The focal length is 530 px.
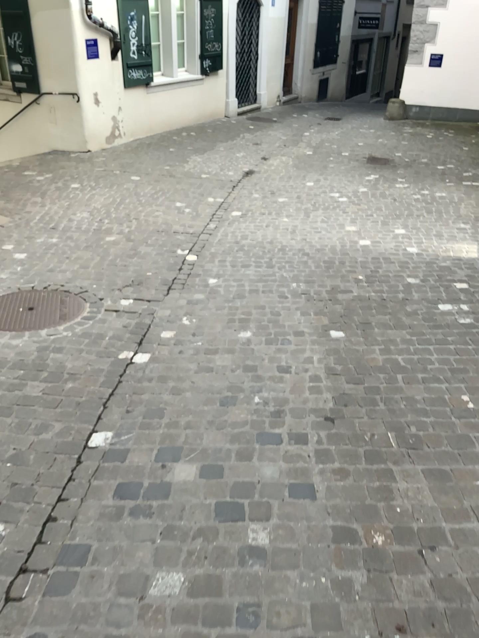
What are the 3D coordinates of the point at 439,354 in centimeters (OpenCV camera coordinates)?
(115, 24, 306)

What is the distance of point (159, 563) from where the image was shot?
5.72 ft

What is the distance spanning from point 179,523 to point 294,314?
1.96 m

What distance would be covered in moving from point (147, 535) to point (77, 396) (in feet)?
3.35

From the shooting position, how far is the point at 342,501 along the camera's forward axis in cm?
199

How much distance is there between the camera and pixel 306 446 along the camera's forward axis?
7.56 feet

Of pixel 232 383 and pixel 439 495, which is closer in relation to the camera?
pixel 439 495

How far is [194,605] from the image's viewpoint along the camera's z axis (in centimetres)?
160

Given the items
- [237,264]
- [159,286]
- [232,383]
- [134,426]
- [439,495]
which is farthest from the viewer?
[237,264]

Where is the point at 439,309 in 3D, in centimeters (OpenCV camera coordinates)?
(136, -2, 362)

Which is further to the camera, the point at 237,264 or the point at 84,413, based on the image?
the point at 237,264

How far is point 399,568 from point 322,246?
3.45 metres

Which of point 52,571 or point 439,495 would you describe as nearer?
point 52,571

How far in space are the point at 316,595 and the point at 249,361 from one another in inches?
60.5

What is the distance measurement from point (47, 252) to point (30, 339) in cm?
173

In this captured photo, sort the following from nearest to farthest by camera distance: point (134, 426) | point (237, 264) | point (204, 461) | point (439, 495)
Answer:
1. point (439, 495)
2. point (204, 461)
3. point (134, 426)
4. point (237, 264)

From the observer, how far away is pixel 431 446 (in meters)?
2.29

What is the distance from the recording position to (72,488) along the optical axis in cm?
208

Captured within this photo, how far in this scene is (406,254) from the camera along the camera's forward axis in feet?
15.2

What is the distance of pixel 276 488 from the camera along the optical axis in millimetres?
2064

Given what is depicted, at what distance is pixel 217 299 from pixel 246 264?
2.38 ft

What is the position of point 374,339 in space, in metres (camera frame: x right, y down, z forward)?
(0.83, 0.16, 3.25)

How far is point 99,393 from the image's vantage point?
2711 millimetres
